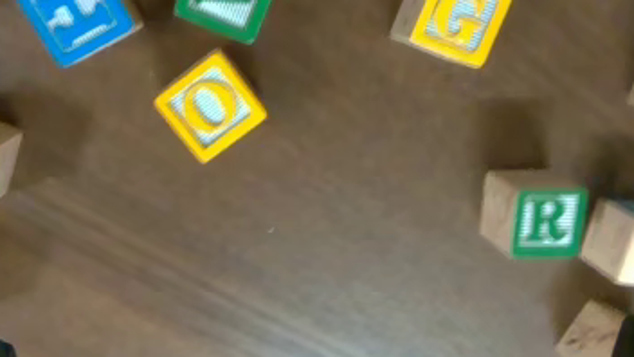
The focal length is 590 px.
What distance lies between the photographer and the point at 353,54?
24.5 centimetres

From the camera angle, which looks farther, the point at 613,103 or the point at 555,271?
the point at 555,271

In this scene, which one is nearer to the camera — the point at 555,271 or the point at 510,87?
the point at 510,87

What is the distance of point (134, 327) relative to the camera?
0.872ft

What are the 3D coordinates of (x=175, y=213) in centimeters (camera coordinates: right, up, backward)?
(-6.2, -1.5, -25.4)

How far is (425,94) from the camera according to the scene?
0.834 feet

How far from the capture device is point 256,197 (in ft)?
0.84

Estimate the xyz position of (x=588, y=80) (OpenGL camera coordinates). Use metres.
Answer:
(0.121, 0.044, -0.263)

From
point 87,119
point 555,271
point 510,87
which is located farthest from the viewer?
point 555,271

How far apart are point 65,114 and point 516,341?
23.6 cm

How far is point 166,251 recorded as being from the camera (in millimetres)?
258

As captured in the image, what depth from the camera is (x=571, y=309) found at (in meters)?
0.29

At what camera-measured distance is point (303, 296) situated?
0.27 meters

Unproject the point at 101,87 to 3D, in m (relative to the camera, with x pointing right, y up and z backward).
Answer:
(-0.088, 0.037, -0.234)

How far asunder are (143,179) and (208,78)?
0.208ft

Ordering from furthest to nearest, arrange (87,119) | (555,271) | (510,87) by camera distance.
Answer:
1. (555,271)
2. (510,87)
3. (87,119)

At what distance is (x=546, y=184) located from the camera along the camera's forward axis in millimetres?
249

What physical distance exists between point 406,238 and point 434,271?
0.074ft

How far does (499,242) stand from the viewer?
25.7 centimetres

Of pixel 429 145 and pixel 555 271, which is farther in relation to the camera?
pixel 555 271

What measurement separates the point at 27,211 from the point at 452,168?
0.19 m

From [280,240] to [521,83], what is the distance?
12.7 centimetres

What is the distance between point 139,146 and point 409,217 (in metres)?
0.12
